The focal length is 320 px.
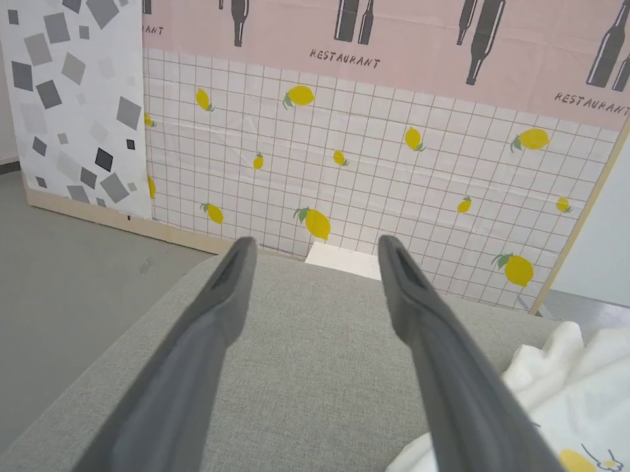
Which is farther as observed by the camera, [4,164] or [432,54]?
[4,164]

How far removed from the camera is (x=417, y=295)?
10.1 centimetres

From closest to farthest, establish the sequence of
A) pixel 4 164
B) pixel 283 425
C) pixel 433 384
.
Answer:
1. pixel 433 384
2. pixel 283 425
3. pixel 4 164

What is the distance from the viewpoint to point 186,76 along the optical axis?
2.914ft

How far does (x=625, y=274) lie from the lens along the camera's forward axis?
1.08 metres

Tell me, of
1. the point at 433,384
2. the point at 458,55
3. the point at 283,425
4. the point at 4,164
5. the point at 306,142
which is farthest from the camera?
the point at 4,164

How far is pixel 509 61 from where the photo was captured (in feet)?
2.44

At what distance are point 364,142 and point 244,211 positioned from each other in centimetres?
43.5

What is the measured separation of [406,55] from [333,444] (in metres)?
0.82

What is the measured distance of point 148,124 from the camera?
972 millimetres

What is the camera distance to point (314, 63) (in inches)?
32.21

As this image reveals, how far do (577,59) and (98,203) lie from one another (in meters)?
1.49

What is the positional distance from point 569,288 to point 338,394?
1204 mm

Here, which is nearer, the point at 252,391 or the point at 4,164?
the point at 252,391

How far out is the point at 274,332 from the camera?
35.5 cm

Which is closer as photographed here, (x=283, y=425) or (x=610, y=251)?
(x=283, y=425)

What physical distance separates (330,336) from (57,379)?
0.67 m

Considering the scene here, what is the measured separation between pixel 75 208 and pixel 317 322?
1230 millimetres

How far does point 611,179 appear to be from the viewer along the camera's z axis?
961 mm

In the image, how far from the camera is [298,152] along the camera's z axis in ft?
3.04

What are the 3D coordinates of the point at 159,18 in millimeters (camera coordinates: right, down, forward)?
(-423, -594, 829)

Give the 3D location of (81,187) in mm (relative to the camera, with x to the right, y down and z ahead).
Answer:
(-856, -177, 1127)

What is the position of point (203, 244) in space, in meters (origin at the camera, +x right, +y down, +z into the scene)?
(-0.397, 0.030, 1.130)
